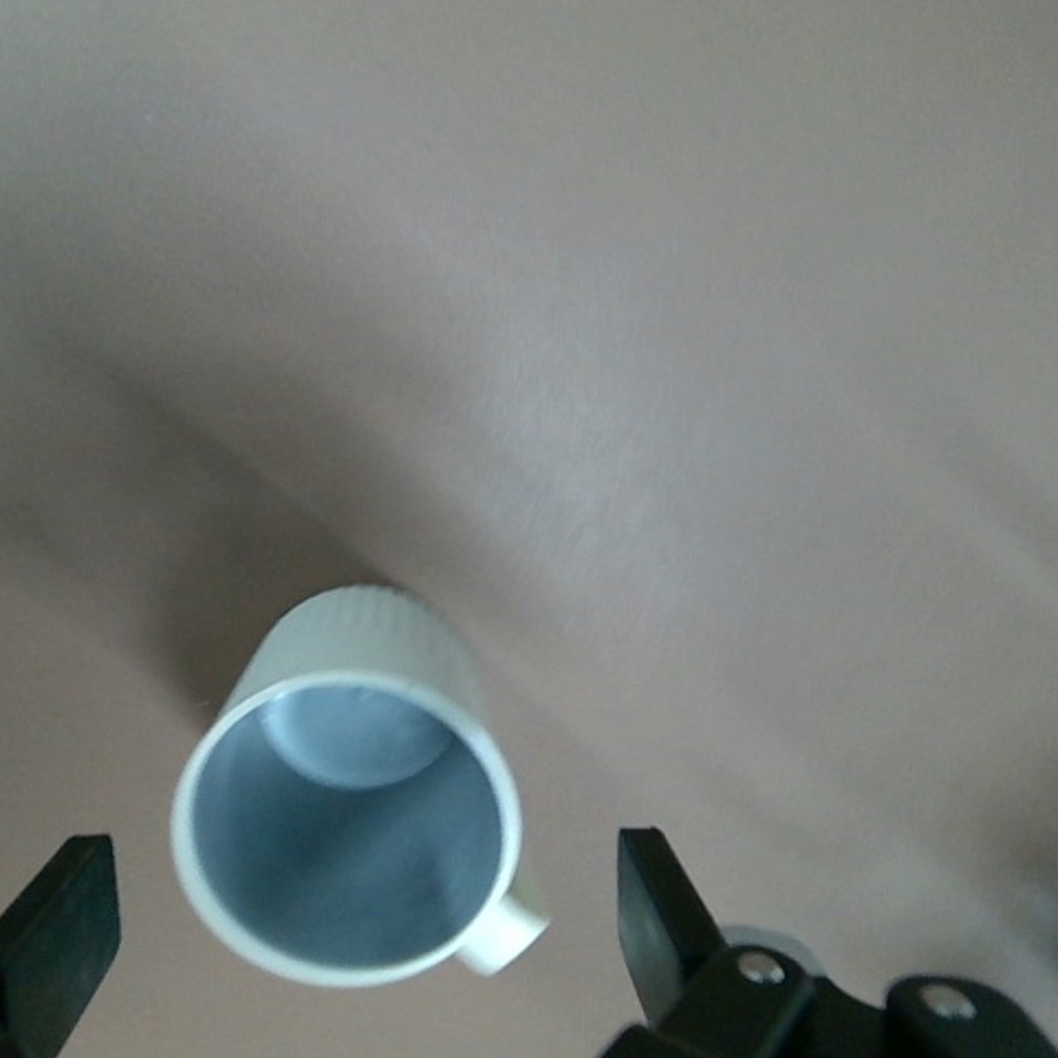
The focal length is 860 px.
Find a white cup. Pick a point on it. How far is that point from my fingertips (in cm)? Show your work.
Where the fingertips would meet: pixel (370, 842), depth ≈ 16.4 cm
White cup: pixel (344, 814), depth ≈ 27.5 cm
Ahead = object depth - fingertip depth = 27.5 - 16.4 = 11.1 cm
Right of the fingertips ≈ -1.5 cm
Down from the fingertips ≈ 3.1 cm
Distance = sqrt(ahead^2 + right^2 + down^2) = sqrt(11.1^2 + (-1.5)^2 + 3.1^2) = 11.6 cm
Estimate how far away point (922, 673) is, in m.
0.30
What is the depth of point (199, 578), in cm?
28.2
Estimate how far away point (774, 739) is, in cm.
30.0
